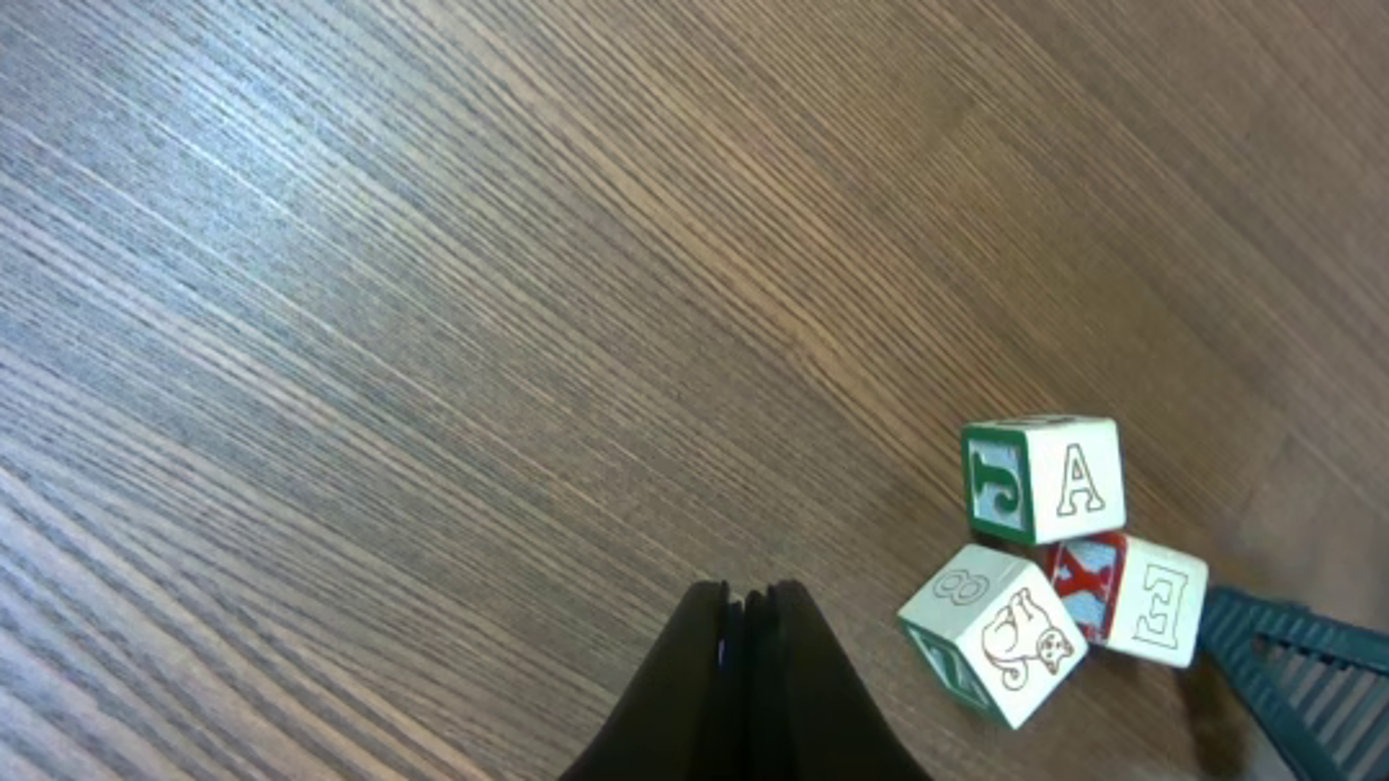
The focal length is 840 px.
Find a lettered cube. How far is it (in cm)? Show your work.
Pixel: (1044, 460)
Edges: (968, 487), (1122, 472)
Size in pixels = √((1122 − 968)² + (487 − 472)²) = 155 px
Real size ≈ 4.1 cm
Depth = focal length × real size ÷ size in pixels = 840 × 4.1 ÷ 155 = 22.2 cm
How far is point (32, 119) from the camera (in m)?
0.17
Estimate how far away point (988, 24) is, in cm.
25.7
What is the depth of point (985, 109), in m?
0.25
